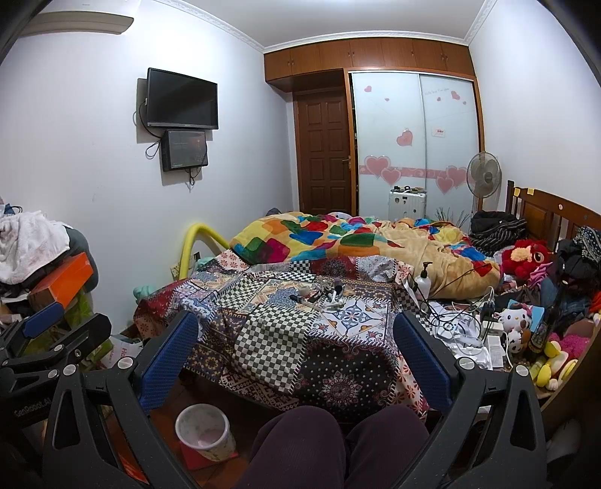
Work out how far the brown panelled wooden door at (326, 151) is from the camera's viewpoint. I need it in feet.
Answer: 9.9 ft
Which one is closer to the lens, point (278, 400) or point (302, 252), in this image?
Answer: point (278, 400)
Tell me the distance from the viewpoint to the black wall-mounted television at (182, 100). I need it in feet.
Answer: 4.1 ft
